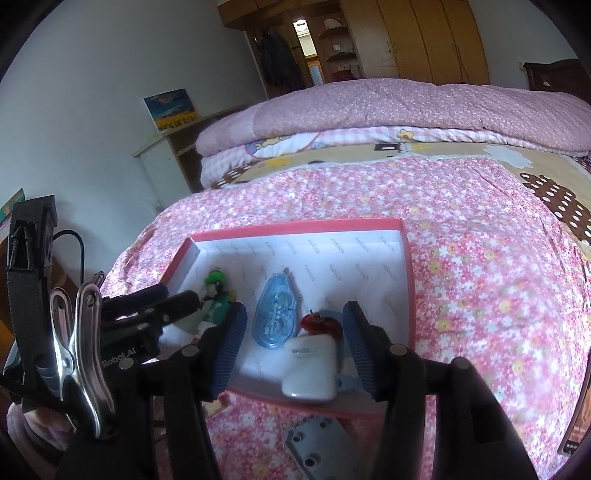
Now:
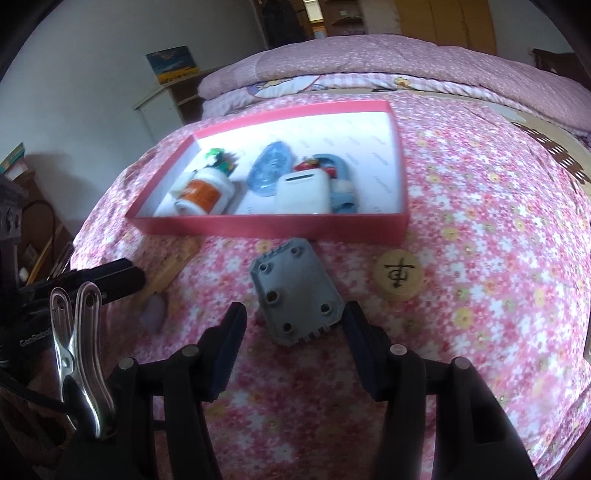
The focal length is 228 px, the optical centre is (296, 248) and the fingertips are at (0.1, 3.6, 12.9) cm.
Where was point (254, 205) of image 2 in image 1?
[262, 361]
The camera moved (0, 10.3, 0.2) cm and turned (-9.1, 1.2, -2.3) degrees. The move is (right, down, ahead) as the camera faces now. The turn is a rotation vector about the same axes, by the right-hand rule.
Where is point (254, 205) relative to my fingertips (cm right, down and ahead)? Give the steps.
Match in image 1: (262, 361)
Lens distortion: too large to triangulate
Depth ≈ 19.3 cm
Right of the camera = (x - centre x) * depth / focal length = (254 - 296) * 19.3 / 228 = -3.6 cm
Down from the camera = (y - centre y) * depth / focal length = (205 - 248) * 19.3 / 228 = -3.6 cm
From the fingertips = (right, down, depth) - fingertips = (-3.6, -3.6, 19.3) - (0.1, 3.6, 12.9) = (-3.7, -7.2, 6.4) cm
Would the fingertips close on that exact spot? no
